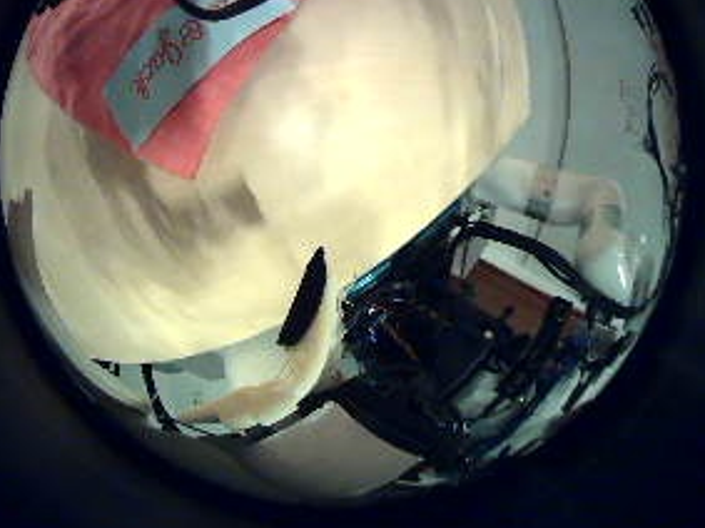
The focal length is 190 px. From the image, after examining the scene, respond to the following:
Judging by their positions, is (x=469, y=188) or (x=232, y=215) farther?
(x=469, y=188)

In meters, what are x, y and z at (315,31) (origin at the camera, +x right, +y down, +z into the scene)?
(-0.019, -0.109, 0.041)

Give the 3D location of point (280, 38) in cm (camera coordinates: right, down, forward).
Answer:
(-3.5, -9.8, 3.9)

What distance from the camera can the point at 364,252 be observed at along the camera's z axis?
171mm

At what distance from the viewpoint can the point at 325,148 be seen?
0.092 m

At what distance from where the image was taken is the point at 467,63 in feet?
0.328

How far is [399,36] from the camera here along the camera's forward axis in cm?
5.9

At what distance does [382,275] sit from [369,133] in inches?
9.29

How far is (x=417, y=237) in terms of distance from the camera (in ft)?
1.018

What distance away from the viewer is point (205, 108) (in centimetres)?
4.1

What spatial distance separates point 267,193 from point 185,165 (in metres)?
0.047

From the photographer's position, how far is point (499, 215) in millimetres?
1127

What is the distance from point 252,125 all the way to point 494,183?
372 millimetres

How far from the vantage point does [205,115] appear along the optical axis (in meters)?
0.043

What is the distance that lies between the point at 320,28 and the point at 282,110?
52 mm

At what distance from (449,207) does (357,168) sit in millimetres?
275

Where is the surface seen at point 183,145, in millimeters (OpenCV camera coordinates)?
(-67, -36, 46)

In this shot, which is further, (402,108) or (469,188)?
(469,188)

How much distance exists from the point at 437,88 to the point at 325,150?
11.9cm

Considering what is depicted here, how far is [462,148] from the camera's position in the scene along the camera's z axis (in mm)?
169

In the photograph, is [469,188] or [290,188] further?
[469,188]

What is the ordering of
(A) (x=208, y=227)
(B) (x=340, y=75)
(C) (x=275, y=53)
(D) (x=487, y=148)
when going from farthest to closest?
(D) (x=487, y=148) → (A) (x=208, y=227) → (B) (x=340, y=75) → (C) (x=275, y=53)

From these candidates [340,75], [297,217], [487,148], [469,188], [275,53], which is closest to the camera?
[275,53]
